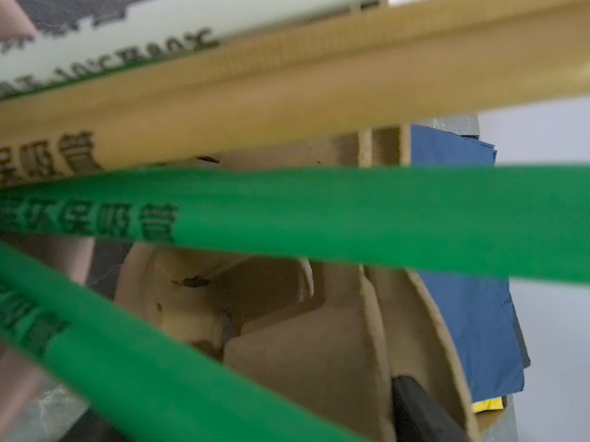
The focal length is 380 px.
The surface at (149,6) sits 5 centimetres from the camera.
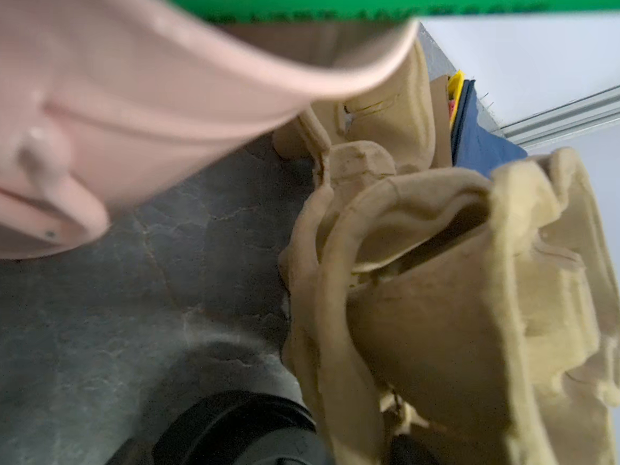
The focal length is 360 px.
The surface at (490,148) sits 30 centimetres from the camera.
